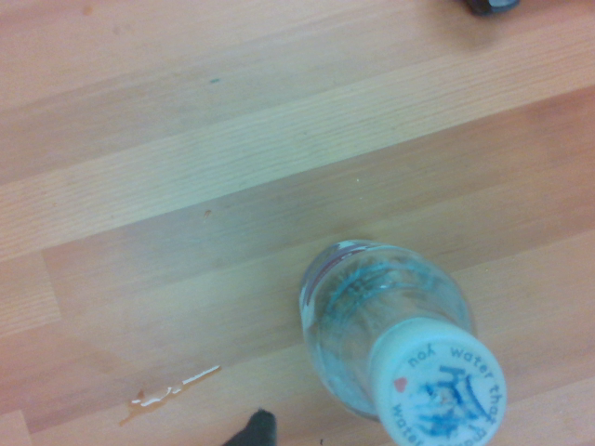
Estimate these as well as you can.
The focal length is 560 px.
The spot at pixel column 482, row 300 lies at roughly 346 millimetres from the camera.
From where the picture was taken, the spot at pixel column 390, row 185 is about 346 millimetres away.
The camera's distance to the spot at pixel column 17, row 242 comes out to 336 millimetres.
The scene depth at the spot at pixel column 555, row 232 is 349 millimetres.
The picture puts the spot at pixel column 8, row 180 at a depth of 337 millimetres.
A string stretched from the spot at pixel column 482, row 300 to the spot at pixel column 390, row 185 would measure 90 millimetres.
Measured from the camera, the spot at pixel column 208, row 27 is 346 millimetres away.
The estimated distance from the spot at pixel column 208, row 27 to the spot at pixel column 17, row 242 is 172 millimetres.
